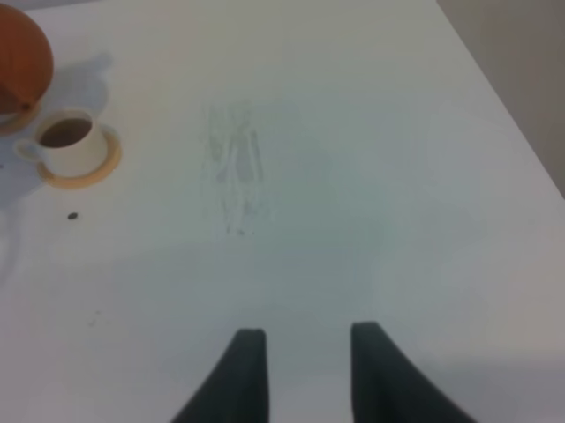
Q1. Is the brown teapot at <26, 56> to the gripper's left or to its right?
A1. left

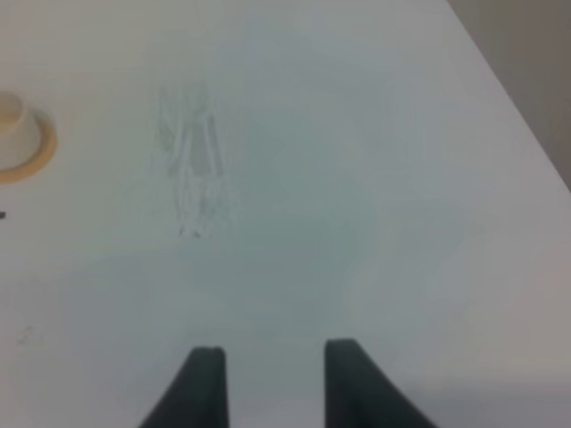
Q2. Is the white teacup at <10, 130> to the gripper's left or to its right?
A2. left

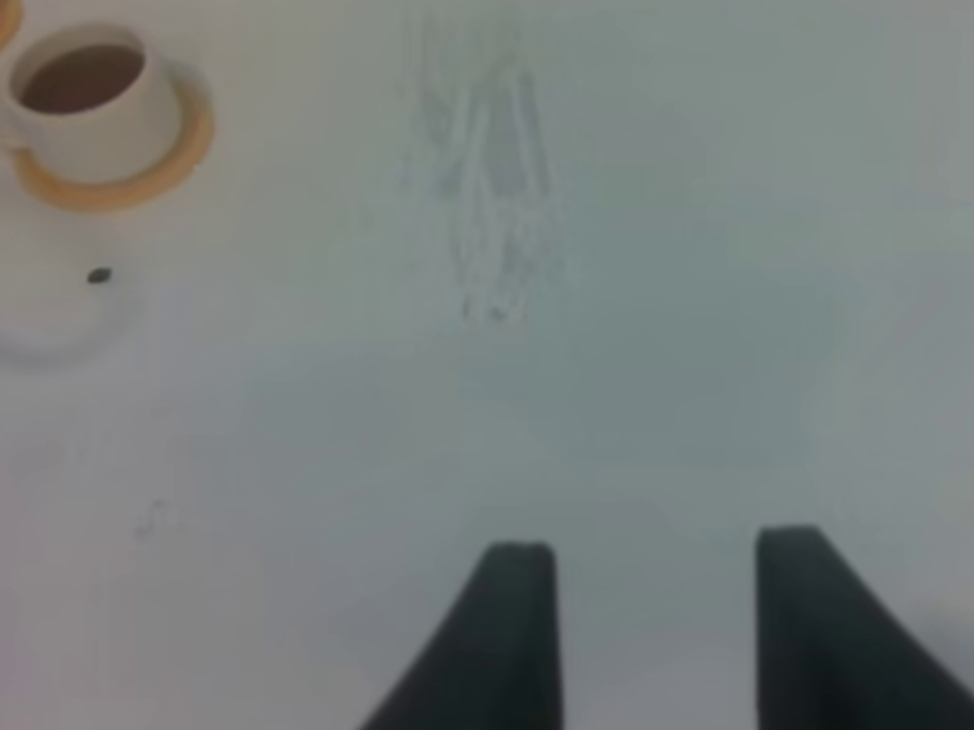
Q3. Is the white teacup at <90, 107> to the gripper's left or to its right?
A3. left

